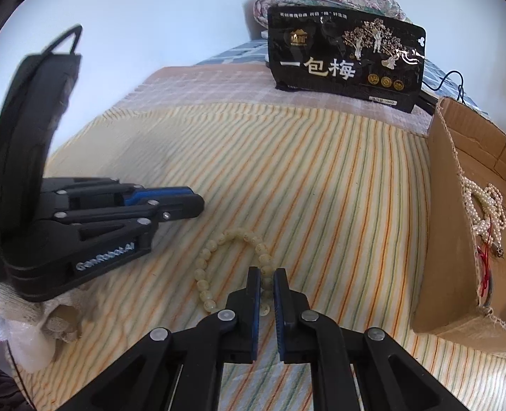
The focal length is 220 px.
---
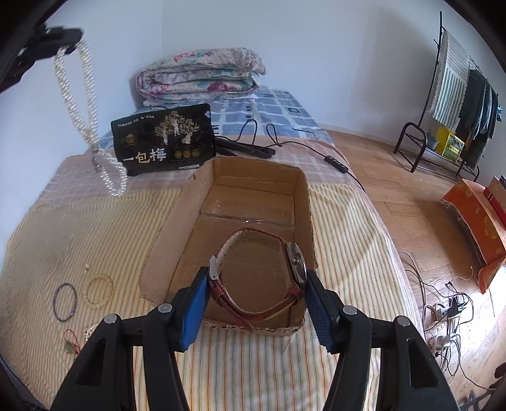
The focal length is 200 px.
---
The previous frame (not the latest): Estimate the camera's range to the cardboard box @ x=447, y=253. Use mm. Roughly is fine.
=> around 78 millimeters
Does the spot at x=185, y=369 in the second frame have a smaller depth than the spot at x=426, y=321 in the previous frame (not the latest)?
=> no
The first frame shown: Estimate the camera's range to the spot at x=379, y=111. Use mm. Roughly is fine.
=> around 246 millimeters
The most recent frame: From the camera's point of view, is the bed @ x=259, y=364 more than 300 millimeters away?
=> no
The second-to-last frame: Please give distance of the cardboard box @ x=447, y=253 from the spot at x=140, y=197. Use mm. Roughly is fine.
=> around 194 millimeters
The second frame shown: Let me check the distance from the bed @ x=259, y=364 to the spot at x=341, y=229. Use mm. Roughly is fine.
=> around 241 millimeters
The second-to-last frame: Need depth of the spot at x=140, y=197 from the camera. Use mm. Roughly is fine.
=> around 136 millimeters
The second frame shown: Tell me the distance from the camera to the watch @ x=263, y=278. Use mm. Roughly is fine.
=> around 241 millimeters
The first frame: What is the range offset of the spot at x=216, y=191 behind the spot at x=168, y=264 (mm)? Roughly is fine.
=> around 37 millimeters
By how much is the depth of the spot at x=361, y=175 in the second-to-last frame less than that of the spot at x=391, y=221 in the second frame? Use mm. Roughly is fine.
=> 631 millimeters
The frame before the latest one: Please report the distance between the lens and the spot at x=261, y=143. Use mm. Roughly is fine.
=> around 213 millimeters
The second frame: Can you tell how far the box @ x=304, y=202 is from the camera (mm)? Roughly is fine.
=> around 275 millimeters
